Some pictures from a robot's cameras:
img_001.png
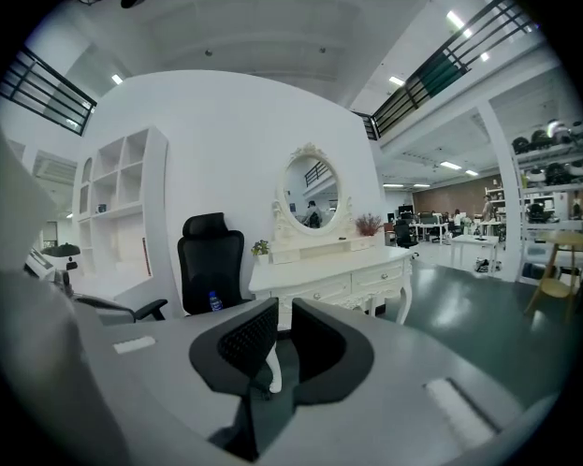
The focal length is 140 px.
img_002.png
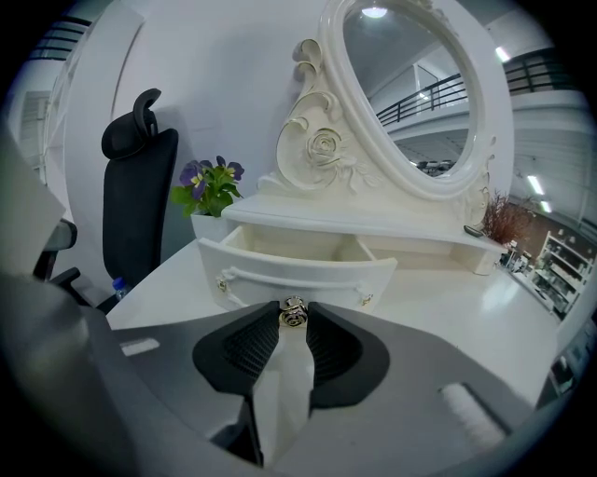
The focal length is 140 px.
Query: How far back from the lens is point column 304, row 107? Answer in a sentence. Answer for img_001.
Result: The depth is 1031 millimetres.
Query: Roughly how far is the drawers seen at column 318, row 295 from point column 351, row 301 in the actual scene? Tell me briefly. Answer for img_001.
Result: Best guess: 212 millimetres.
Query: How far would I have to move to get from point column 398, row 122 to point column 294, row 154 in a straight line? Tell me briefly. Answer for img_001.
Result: 2925 millimetres
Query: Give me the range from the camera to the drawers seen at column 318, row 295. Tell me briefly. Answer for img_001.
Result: 615 millimetres.
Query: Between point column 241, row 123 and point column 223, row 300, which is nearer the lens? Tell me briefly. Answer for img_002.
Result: Closer: point column 223, row 300
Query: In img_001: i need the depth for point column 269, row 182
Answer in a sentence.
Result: It's 1025 millimetres away.
